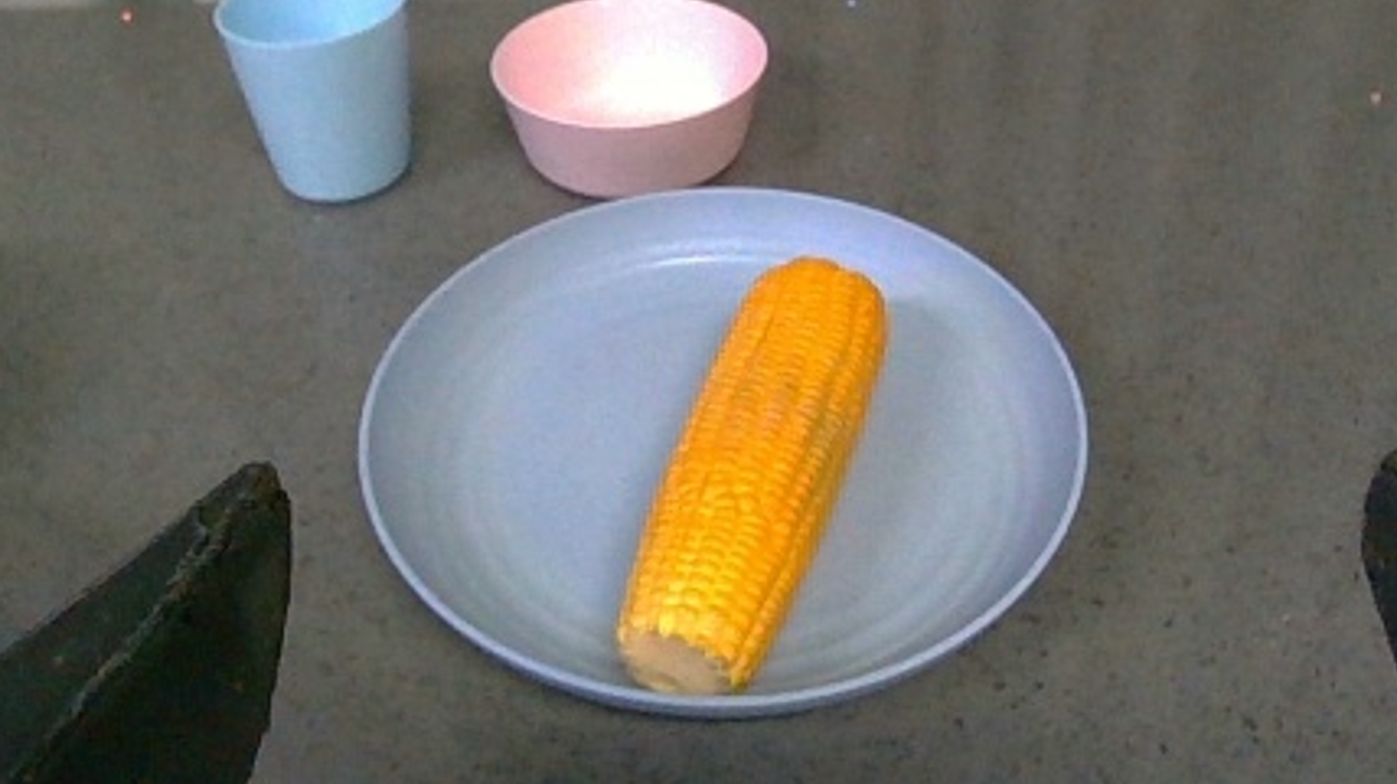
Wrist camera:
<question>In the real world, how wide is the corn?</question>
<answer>0.047 m</answer>
